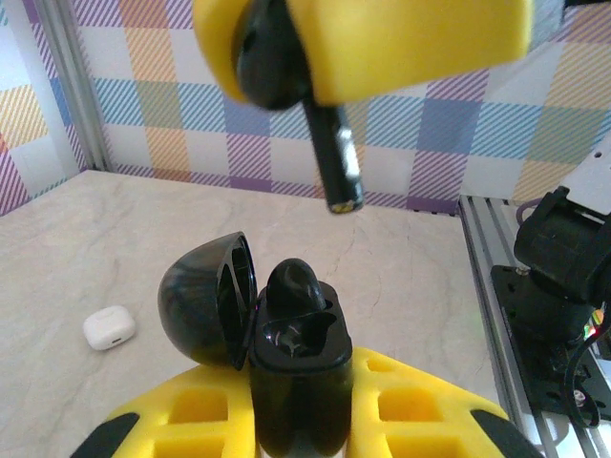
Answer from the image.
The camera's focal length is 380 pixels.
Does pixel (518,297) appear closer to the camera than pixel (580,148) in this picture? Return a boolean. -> true
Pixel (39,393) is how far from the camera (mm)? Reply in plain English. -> I'd say 330 millimetres.
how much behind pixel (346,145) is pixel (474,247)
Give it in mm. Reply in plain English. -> Around 475 millimetres deeper.
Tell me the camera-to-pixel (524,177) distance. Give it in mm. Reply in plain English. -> I'd say 631 millimetres.
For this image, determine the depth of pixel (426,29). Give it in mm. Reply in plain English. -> It's roughly 48 millimetres from the lens.
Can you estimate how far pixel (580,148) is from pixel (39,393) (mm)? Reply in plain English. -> Somewhere around 775 millimetres.
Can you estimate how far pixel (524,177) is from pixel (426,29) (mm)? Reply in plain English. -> Somewhere around 691 millimetres.
